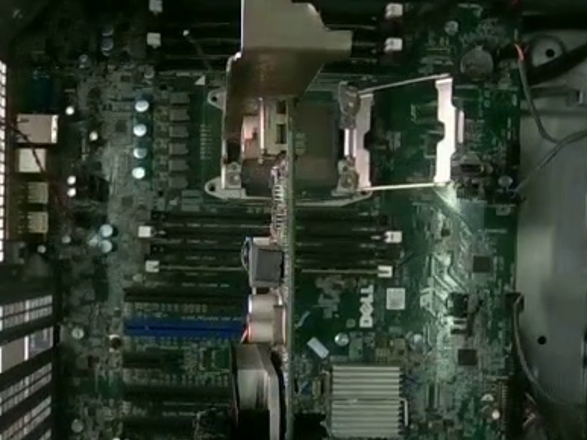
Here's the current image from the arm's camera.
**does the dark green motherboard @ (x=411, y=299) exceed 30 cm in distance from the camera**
Yes

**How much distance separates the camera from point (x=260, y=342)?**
Around 15.8 cm.

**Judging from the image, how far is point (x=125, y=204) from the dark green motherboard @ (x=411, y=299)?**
I get 18.8 cm.

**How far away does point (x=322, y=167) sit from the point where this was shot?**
It's about 37.6 cm away.

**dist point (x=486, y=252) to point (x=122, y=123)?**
My estimate is 24.0 cm.

